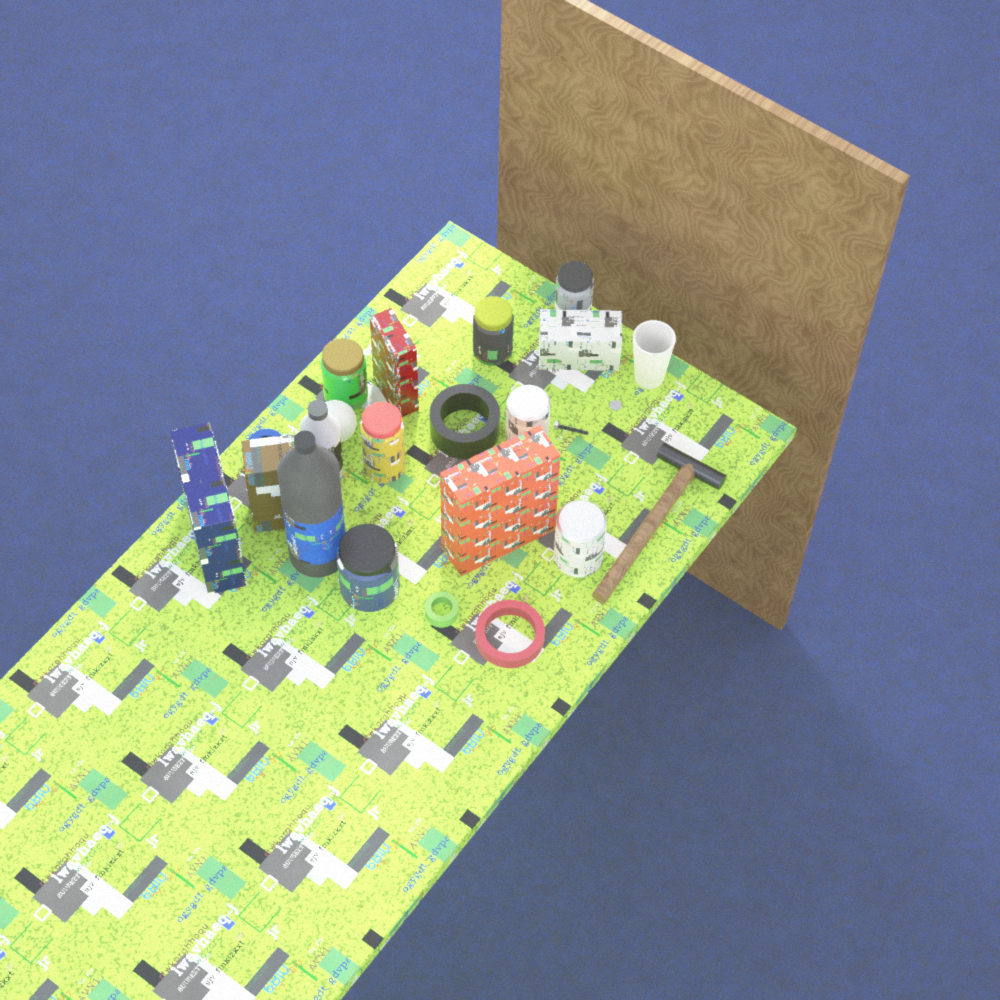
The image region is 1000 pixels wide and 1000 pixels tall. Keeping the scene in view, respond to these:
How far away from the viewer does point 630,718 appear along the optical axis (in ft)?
13.056

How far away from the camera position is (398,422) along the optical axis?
309.0 centimetres

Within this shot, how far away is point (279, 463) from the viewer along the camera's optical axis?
2.932 metres

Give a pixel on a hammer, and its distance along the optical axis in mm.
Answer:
(658, 513), 3145 mm

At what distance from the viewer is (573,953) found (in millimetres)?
3732

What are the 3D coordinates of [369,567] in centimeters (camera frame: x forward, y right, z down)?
(298.0, -18.8, 9.7)

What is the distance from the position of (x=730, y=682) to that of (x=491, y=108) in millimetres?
1550

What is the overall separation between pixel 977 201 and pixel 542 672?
2137mm

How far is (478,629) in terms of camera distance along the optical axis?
9.967ft

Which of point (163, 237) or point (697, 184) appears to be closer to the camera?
point (697, 184)

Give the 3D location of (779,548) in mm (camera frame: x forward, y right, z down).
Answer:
(3864, 522, 91)

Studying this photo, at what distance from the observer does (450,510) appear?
9.829 feet

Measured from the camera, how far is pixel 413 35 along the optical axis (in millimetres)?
4910

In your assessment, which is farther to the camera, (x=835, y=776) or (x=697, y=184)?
(x=835, y=776)

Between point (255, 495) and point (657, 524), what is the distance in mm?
608

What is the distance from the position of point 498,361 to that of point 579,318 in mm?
147

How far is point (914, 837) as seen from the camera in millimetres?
3859

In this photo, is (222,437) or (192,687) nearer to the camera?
(192,687)
